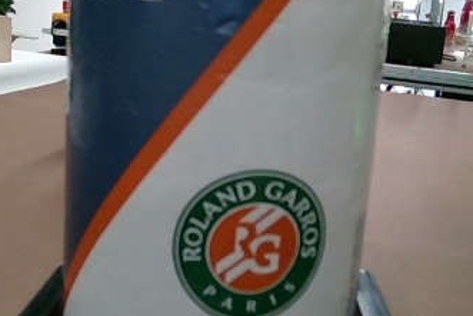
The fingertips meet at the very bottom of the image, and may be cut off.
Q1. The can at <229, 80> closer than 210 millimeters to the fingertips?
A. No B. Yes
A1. B

